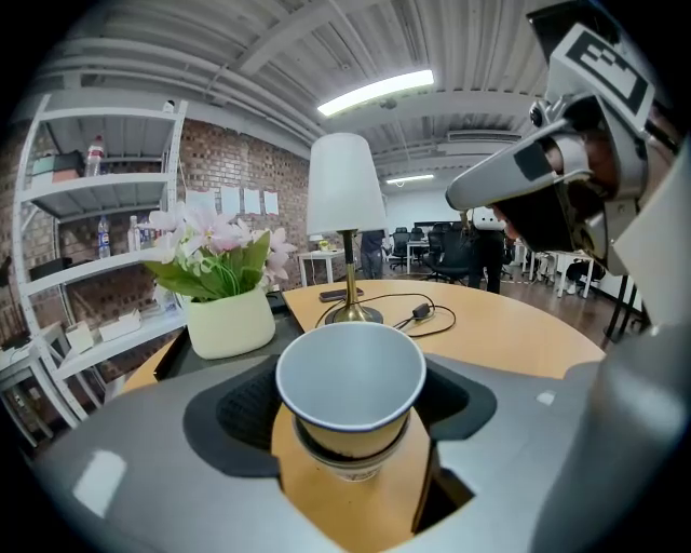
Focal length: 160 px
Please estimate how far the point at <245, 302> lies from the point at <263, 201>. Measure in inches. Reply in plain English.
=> The point at <263, 201> lies at a distance from the point at <245, 302> of about 81.6 inches.
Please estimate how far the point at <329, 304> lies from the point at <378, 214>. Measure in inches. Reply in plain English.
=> The point at <378, 214> lies at a distance from the point at <329, 304> of about 13.0 inches.
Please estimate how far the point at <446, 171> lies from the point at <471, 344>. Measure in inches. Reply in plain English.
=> The point at <471, 344> lies at a distance from the point at <446, 171> of about 219.0 inches.
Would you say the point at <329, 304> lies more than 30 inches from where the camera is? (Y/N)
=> N
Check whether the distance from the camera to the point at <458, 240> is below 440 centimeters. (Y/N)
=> Y
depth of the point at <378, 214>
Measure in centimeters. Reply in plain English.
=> From where the picture was taken, the point at <378, 214> is about 25.5 centimeters away.
